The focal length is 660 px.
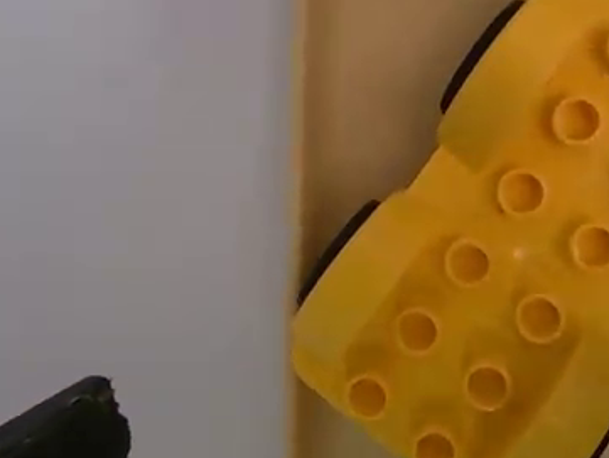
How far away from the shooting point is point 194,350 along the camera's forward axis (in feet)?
0.55

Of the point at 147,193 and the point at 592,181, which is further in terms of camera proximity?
the point at 147,193

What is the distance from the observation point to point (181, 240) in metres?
0.17

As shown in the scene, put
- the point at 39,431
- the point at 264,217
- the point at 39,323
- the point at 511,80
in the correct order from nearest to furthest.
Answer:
the point at 39,431, the point at 511,80, the point at 264,217, the point at 39,323

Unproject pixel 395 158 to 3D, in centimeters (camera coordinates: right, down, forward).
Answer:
(2.0, -1.6, 14.5)

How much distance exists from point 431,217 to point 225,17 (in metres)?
0.07

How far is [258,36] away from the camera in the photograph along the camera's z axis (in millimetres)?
154

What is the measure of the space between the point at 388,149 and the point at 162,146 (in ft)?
0.18

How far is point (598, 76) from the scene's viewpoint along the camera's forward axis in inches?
4.30

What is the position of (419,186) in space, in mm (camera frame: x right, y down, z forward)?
(22, -8, 125)

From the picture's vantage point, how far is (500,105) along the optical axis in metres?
0.11

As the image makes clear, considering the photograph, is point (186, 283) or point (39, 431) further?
point (186, 283)

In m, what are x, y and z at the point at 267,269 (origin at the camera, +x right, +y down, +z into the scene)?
(-0.008, 0.009, 0.159)

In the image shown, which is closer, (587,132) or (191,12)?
(587,132)

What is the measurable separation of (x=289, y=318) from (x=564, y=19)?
83mm

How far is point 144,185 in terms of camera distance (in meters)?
0.17

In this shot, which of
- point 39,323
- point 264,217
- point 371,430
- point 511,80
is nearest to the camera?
point 511,80

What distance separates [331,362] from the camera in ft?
0.42

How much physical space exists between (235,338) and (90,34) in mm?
82

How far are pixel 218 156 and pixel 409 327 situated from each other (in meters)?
0.06

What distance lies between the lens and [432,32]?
14.0 cm

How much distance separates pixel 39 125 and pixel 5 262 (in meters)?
0.04

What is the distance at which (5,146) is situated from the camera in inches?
7.01
